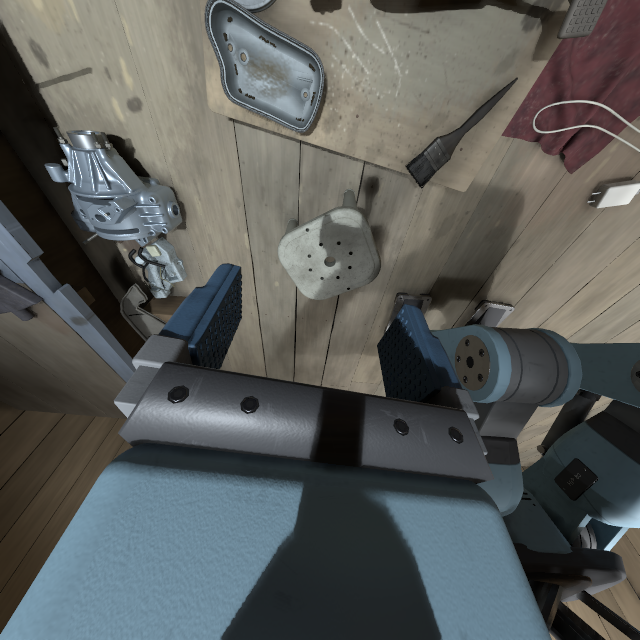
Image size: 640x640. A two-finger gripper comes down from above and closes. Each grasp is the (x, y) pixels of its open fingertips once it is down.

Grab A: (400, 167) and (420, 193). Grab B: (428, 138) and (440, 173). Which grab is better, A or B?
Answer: B

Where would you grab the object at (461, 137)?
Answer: [[437, 130], [452, 162]]

